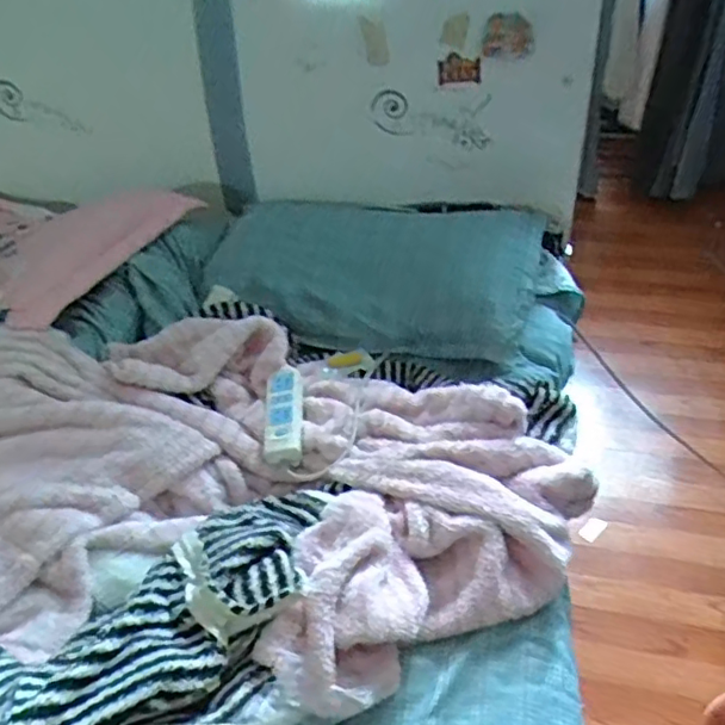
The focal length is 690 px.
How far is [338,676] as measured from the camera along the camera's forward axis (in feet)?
2.405

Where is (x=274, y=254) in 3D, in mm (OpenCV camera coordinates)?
(-153, -188, 1200)

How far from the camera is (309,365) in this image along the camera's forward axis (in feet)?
3.658

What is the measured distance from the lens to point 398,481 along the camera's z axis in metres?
0.898

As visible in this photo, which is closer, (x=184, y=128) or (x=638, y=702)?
(x=638, y=702)

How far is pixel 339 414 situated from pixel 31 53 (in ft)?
3.430

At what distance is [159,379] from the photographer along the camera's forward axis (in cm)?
100.0

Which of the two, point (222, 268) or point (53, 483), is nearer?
point (53, 483)

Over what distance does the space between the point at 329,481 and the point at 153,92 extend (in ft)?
3.058

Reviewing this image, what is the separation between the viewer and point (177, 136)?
1454 millimetres

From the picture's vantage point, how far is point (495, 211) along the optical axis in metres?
1.271

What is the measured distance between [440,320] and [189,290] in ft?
1.498

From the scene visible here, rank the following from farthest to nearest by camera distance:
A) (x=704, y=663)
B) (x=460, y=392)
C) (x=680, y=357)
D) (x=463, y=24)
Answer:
(x=680, y=357)
(x=704, y=663)
(x=463, y=24)
(x=460, y=392)

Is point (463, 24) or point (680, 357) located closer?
point (463, 24)

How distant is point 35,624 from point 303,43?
105.0 centimetres

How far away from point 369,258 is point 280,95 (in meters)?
0.444

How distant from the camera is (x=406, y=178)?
143.9 centimetres

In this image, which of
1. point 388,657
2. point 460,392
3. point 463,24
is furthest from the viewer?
point 463,24

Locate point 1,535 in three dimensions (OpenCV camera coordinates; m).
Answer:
(-0.421, 0.202, 0.804)

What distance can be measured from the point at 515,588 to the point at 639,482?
0.870 meters

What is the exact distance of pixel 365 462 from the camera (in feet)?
3.059

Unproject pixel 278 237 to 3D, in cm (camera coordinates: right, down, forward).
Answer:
(-14.7, -21.8, 120.6)

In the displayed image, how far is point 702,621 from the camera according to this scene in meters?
1.356
